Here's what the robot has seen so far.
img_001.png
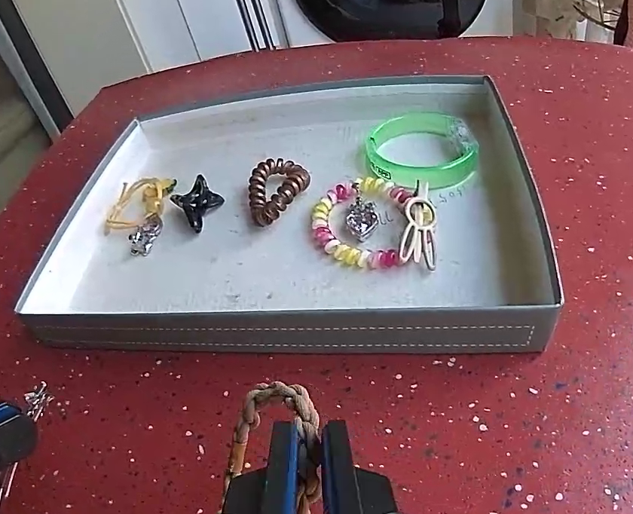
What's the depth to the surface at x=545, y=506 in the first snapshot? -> 15.0 centimeters
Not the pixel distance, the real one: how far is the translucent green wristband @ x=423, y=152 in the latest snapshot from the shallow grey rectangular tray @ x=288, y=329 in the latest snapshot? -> 17.0 centimeters
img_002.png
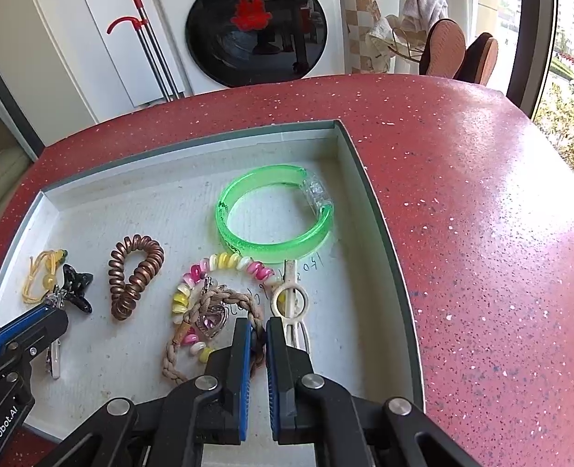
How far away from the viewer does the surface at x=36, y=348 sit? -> 10.3 centimeters
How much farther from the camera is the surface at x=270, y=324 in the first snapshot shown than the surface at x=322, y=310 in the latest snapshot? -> 5.7 centimeters
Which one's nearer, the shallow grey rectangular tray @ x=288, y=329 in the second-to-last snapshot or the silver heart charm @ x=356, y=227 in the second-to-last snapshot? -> The shallow grey rectangular tray
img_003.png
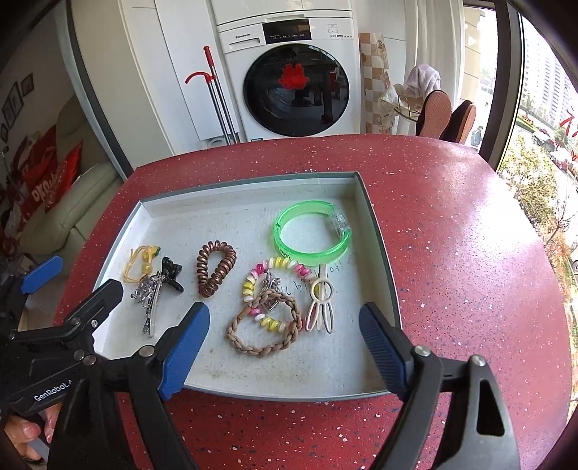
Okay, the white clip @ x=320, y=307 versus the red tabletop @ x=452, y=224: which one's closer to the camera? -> The white clip
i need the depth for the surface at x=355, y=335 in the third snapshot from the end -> 20.1 centimeters
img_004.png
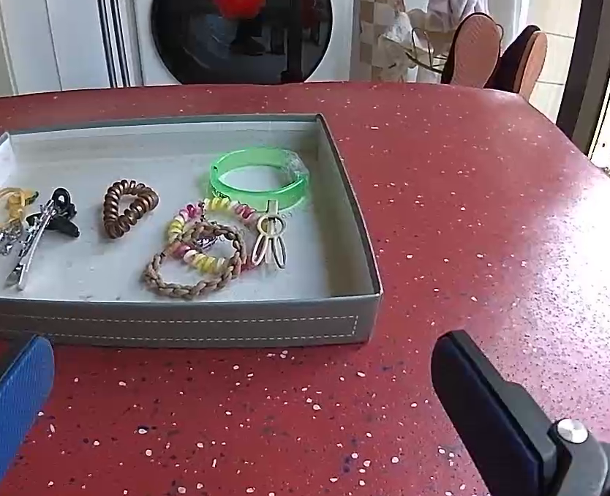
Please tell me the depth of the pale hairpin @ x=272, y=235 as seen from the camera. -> 27.6 centimeters
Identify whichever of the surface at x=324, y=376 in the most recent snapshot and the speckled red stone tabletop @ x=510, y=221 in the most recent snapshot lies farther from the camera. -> The speckled red stone tabletop @ x=510, y=221 in the most recent snapshot
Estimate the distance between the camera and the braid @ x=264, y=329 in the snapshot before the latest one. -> 16.9 centimeters
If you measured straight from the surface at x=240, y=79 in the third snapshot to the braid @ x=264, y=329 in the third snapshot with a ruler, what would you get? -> 107.1 centimeters
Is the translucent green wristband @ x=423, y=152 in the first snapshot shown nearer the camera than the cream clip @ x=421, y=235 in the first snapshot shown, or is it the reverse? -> The cream clip
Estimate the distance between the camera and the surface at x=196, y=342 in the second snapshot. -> 13.5 centimeters
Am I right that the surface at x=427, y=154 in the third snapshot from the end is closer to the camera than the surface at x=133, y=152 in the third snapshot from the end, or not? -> Yes
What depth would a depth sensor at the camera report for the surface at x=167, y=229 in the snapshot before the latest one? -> 26.3 centimeters
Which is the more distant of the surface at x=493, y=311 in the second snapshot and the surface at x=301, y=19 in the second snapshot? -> The surface at x=301, y=19 in the second snapshot
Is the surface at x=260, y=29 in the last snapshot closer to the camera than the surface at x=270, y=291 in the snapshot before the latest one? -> No
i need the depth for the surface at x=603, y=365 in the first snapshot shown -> 18.5 centimeters
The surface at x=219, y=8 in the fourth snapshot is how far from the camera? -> 106.2 centimeters
